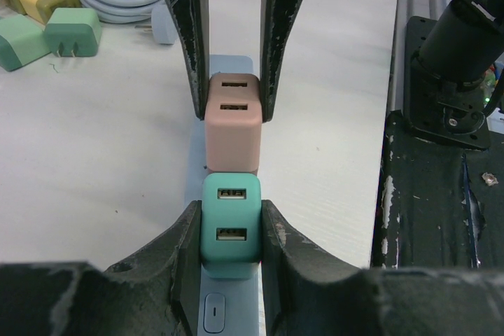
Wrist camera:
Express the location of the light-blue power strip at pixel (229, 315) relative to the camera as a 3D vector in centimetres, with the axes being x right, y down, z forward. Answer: (-0.4, 6.8, 14.0)
